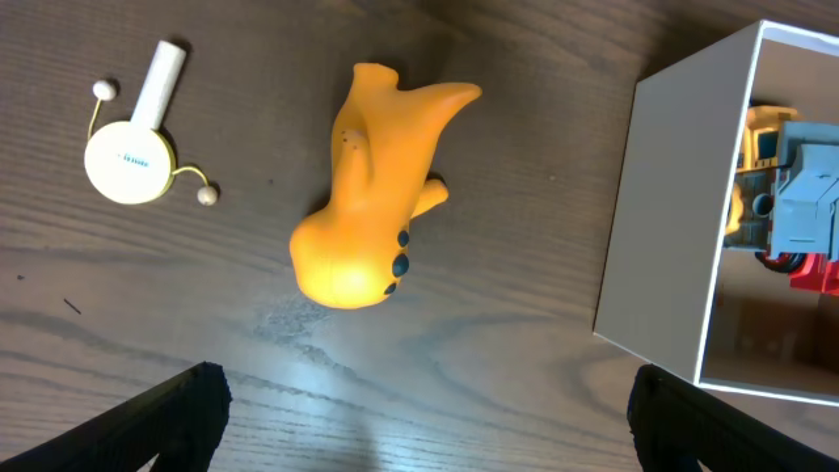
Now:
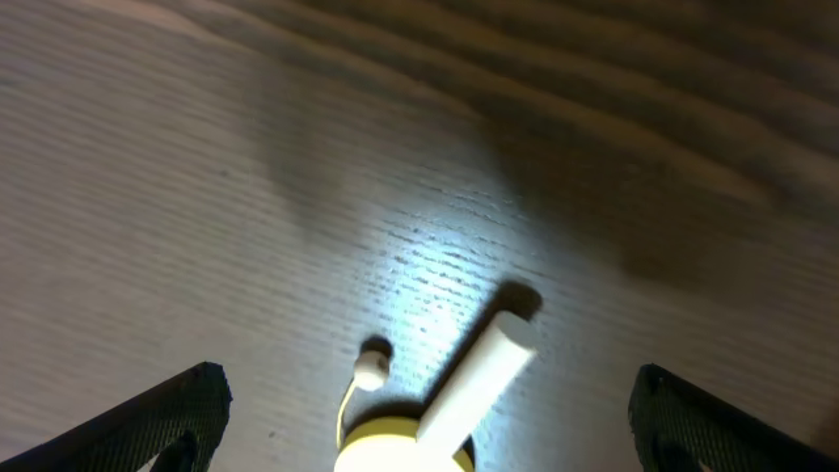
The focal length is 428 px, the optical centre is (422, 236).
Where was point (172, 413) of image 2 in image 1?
on the gripper
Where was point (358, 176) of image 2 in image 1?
out of view
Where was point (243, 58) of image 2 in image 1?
out of view
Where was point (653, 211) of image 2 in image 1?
out of view
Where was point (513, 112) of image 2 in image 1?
out of view
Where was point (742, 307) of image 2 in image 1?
[282, 36]
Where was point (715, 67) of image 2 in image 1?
out of view
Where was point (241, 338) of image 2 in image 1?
[22, 89]
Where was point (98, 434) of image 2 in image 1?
on the gripper
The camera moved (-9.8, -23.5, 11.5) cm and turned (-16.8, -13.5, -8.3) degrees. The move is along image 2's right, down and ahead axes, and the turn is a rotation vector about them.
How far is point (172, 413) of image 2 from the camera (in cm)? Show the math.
In image 1: it moves with the camera, so can't triangulate
Depth: about 7.8 cm
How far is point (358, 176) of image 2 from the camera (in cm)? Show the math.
In image 1: out of view, so can't triangulate
Depth: about 12.5 cm
